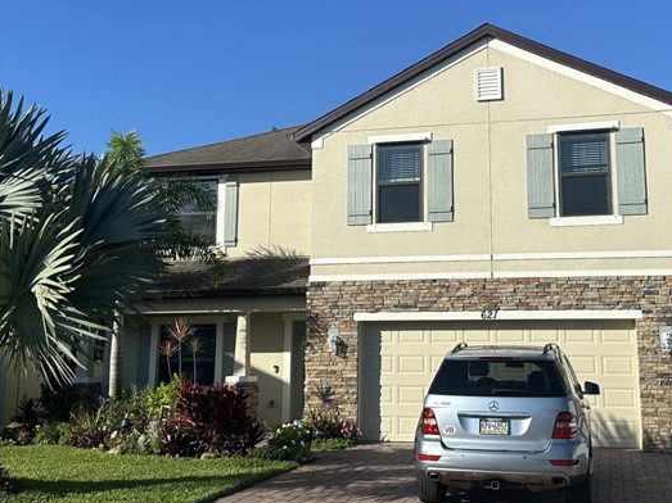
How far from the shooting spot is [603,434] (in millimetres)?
14557

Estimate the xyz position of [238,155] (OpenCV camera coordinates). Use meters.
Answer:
(-2.22, -2.21, 18.96)

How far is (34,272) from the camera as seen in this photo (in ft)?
30.6

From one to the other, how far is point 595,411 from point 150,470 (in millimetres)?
7718

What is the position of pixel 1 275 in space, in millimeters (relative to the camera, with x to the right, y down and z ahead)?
(-3550, 242, 9080)

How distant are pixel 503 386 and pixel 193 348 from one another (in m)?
9.20

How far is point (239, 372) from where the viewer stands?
1742 centimetres

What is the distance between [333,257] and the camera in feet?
53.2

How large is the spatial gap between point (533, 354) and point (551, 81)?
7837mm

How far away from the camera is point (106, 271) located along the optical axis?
10211 mm

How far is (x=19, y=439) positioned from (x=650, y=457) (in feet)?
38.2

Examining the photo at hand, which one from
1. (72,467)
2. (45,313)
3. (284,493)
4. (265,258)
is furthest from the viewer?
(265,258)

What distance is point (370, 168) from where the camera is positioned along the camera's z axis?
1629 cm

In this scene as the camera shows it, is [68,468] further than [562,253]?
No

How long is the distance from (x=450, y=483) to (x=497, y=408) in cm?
121

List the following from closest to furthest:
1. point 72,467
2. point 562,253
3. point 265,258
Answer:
point 72,467, point 562,253, point 265,258

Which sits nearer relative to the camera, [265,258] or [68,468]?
[68,468]

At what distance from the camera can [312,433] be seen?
1503 cm

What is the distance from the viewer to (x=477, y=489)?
34.5 ft

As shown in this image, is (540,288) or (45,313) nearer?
(45,313)

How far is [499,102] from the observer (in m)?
15.7

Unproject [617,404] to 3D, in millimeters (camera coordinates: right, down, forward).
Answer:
(5050, 2748, 14481)

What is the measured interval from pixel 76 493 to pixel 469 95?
32.9 feet
